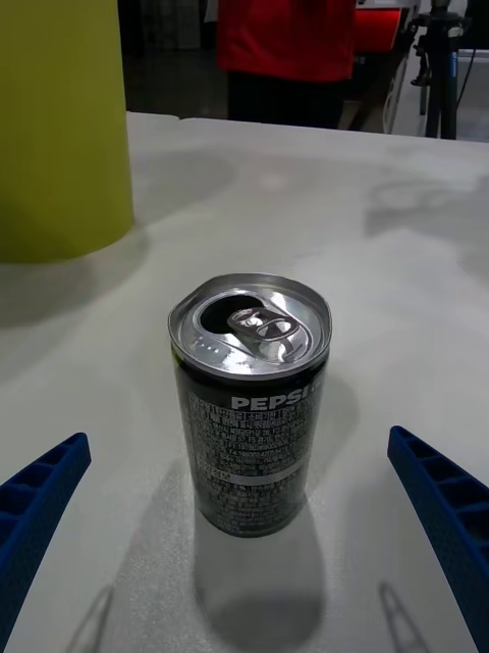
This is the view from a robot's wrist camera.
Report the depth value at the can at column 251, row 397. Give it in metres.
It's about 0.115 metres away.
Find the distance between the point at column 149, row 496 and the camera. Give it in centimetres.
Its depth is about 19.0 centimetres.
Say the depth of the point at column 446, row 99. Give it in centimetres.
It's about 105.0 centimetres away.
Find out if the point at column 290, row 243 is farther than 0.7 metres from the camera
Nope
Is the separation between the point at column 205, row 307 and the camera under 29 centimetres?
Yep
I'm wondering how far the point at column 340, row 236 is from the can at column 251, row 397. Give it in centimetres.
Roughly 32.1 centimetres.
